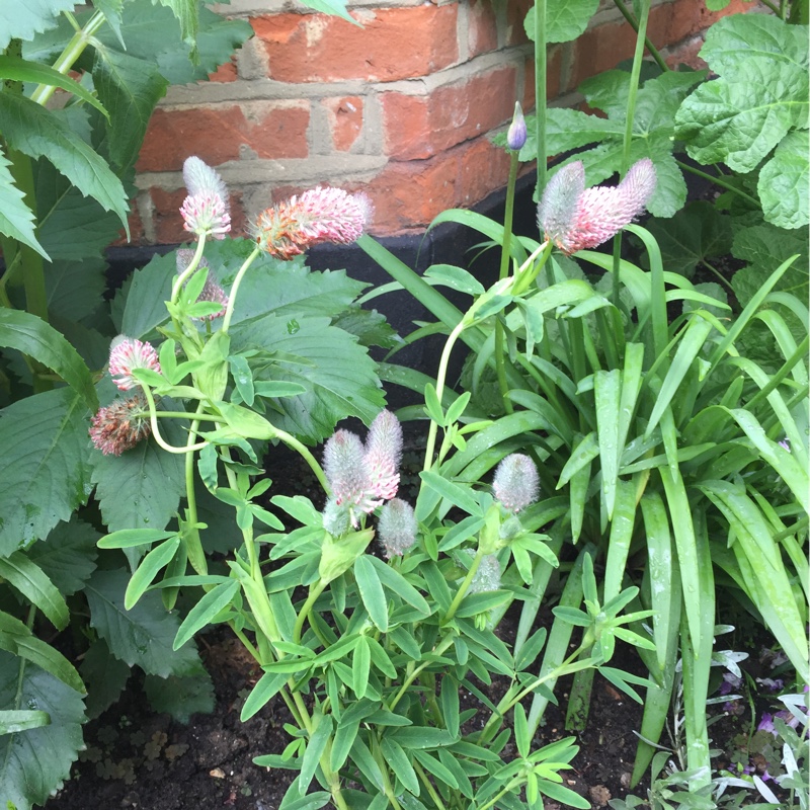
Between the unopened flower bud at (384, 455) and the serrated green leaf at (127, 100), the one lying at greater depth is the serrated green leaf.
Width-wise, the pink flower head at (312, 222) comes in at four centimetres.
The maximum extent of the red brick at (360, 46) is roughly twenty centimetres.
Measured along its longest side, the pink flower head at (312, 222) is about eight centimetres.
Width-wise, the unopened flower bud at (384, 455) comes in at two centimetres.
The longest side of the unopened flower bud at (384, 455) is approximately six centimetres.
